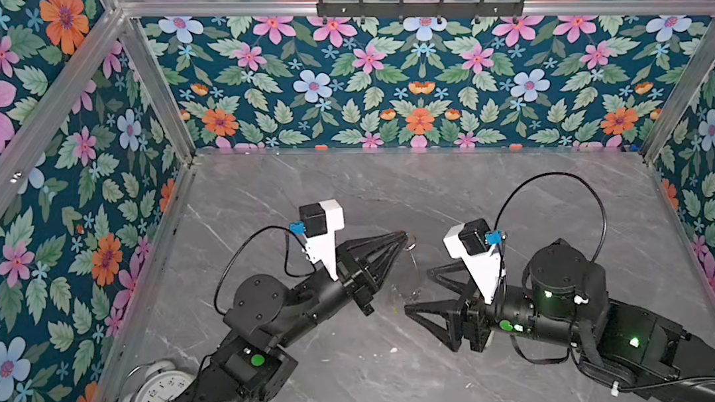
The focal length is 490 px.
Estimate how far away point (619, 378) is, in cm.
48.0
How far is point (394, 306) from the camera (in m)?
0.599
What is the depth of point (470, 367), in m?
0.890
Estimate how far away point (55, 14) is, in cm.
80.7
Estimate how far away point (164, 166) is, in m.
1.175
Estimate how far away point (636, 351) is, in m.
0.481
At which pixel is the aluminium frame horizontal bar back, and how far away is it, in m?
(132, 8), 0.945 m
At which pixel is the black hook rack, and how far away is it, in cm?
(443, 8), 94.0 cm
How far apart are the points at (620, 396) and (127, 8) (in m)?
1.170
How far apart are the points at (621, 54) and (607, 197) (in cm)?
32.4
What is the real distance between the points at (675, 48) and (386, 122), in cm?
65.8
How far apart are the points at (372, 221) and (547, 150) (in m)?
0.512
